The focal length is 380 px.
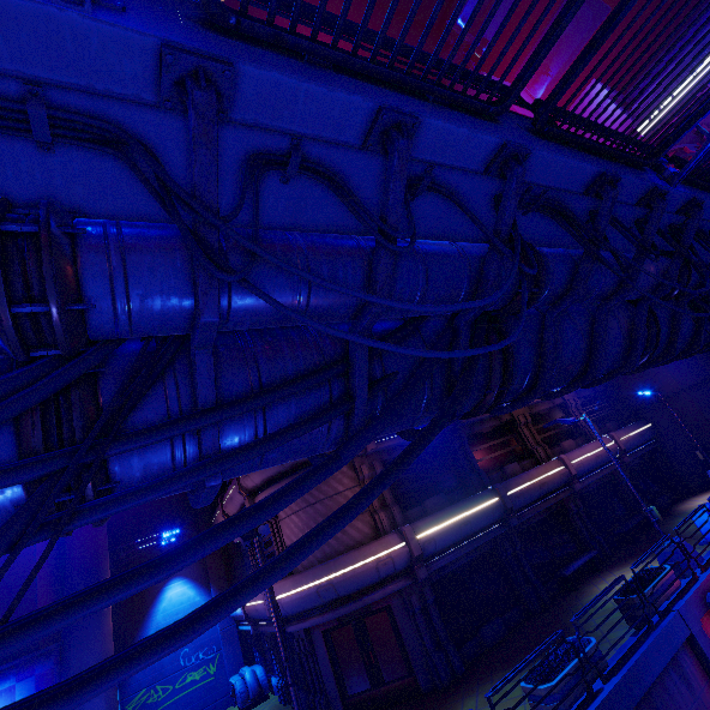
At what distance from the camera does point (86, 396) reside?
289cm

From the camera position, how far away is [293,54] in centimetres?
269

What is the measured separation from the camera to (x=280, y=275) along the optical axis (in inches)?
122

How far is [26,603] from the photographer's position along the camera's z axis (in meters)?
15.1

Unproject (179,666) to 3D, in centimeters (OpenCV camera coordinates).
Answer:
(-908, 1609, 2021)

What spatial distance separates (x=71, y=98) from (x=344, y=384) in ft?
9.91

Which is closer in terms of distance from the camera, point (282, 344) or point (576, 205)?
point (282, 344)

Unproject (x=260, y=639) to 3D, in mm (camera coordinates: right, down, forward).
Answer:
(-5184, 15698, 21481)

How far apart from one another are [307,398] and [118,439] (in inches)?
64.8

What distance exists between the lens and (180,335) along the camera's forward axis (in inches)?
135

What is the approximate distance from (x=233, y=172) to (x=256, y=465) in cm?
273

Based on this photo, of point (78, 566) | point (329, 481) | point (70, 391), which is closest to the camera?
point (70, 391)

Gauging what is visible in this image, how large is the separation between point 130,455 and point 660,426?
29506 mm

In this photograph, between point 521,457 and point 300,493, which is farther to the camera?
point 521,457

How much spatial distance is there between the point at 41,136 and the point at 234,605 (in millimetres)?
3170

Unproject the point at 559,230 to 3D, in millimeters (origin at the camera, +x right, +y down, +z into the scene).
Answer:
(3136, -1906, 5822)

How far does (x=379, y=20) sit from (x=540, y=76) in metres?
21.2

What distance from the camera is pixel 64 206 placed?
2812 millimetres

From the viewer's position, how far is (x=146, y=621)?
20.6 meters

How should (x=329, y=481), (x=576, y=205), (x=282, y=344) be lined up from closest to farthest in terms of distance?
(x=282, y=344)
(x=576, y=205)
(x=329, y=481)

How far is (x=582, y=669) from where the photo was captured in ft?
28.9

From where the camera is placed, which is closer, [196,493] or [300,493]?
[300,493]

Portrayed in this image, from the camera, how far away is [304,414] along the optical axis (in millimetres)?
3867
